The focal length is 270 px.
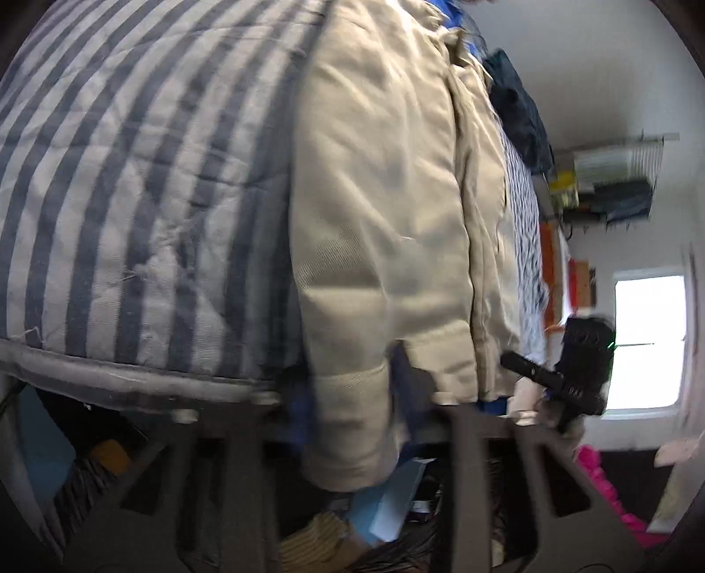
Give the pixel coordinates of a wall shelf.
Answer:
[613,176]

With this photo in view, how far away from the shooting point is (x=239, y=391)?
10.5 cm

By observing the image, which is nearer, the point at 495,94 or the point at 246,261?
the point at 246,261

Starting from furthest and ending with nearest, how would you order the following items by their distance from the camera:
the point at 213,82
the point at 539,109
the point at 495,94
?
1. the point at 539,109
2. the point at 495,94
3. the point at 213,82

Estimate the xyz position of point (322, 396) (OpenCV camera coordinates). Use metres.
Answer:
(-0.012, 0.046, 0.101)

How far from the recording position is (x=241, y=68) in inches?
4.31

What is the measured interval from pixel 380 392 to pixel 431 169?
0.496ft

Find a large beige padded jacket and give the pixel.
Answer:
(388, 212)

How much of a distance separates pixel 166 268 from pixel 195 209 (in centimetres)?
2.8

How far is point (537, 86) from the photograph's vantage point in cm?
121.4

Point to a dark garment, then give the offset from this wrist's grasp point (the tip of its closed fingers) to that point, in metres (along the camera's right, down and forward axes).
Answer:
(520, 110), offset (0.384, -0.420, 0.309)

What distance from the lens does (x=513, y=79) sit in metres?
0.43

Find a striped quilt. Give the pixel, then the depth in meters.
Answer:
(132, 176), 0.079 meters

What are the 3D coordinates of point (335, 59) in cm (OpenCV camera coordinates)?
(-1.0, -12.5, 11.6)

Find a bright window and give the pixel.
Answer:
(648, 340)

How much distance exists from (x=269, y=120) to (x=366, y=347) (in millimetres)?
126

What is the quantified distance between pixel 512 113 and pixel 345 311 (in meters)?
0.63

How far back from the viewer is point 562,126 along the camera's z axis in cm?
144.6

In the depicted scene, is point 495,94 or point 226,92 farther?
point 495,94

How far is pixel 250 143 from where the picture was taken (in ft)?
0.39

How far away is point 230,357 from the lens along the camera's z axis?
106 mm

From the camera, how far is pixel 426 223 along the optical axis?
16.1 centimetres
